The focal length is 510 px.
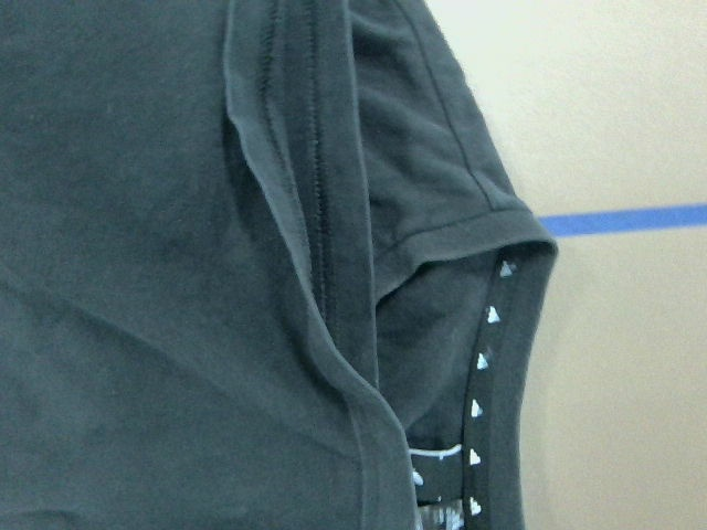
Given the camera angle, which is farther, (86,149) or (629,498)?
(629,498)

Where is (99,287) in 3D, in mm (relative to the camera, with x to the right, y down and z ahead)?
(-93, 9, 186)

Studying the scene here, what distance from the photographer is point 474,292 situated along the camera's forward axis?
201 mm

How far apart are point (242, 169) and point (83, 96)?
0.070 metres

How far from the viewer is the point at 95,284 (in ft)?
0.609

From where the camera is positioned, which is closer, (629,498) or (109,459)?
(109,459)

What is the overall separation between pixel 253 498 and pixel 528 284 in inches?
5.21

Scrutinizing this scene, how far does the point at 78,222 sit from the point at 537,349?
19.3 centimetres

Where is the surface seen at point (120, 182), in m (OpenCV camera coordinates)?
(-0.089, -0.031, 0.195)

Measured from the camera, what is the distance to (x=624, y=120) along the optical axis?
0.761 ft

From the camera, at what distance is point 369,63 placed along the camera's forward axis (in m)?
0.212

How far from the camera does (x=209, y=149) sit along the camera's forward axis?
198mm

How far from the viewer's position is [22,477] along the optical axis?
0.187 m

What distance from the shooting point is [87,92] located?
0.201 meters

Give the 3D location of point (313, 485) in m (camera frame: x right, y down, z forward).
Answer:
(-0.015, 0.080, 0.184)

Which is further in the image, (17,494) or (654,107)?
(654,107)

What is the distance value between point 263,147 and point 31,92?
0.305 feet

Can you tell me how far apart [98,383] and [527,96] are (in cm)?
21.4

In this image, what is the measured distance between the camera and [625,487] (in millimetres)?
219

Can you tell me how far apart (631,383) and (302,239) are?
0.513ft

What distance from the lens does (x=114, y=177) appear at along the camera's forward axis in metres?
0.196
